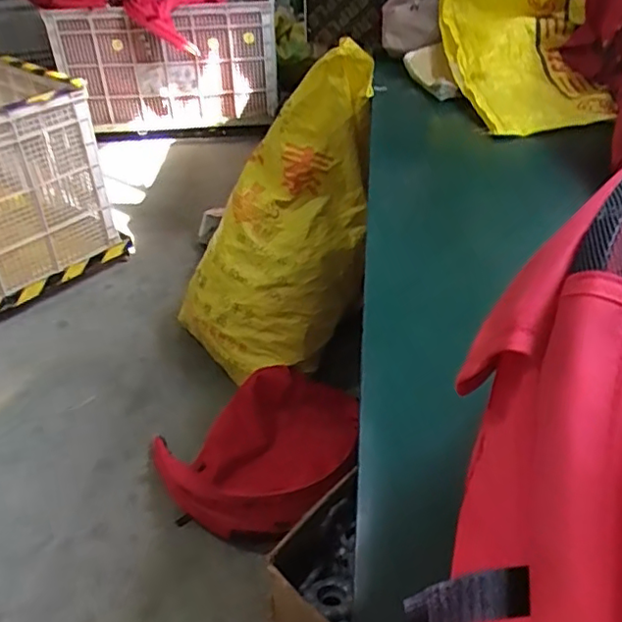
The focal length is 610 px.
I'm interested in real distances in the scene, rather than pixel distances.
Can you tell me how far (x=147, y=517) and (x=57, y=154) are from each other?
3.821ft

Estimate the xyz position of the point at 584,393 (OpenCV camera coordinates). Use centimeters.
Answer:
(9.5, 2.9, 21.4)

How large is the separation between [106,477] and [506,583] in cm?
147.8

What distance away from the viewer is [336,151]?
4.425ft

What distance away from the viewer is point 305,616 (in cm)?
85.4

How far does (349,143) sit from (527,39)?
0.422 m

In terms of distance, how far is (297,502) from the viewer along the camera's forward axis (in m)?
1.203

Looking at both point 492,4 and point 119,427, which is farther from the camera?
point 119,427

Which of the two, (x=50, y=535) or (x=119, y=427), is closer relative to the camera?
(x=50, y=535)

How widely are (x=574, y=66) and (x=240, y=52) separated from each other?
5.852 feet

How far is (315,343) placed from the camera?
1.514m

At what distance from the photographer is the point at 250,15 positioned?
265.5 centimetres

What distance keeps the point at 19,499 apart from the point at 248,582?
0.573m

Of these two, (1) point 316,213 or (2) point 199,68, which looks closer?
(1) point 316,213

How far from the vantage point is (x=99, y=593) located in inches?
47.21

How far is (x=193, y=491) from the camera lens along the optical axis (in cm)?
133.1

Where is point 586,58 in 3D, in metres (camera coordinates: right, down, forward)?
(0.576, -0.529, 1.282)

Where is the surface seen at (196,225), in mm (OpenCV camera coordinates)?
(-398, -299, 2132)

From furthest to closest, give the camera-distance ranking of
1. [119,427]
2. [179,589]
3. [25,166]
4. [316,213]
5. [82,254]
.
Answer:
[82,254] > [25,166] > [119,427] > [316,213] > [179,589]

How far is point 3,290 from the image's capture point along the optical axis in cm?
187.4

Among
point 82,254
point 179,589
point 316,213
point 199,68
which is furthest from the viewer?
point 199,68

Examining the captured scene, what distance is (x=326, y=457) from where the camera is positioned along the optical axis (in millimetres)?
1416

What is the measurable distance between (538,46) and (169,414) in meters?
1.188
